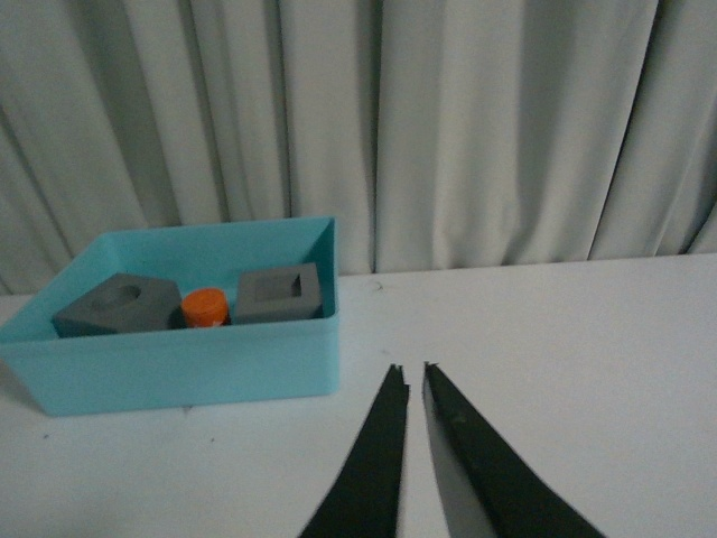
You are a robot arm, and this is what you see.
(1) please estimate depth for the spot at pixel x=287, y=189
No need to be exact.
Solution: 60cm.
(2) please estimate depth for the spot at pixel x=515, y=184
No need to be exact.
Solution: 61cm.
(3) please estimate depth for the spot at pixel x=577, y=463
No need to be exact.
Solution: 38cm.
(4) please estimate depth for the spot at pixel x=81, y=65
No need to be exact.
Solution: 50cm.
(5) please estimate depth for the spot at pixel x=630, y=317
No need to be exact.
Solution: 55cm.
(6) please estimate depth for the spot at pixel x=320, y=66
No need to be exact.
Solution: 50cm.
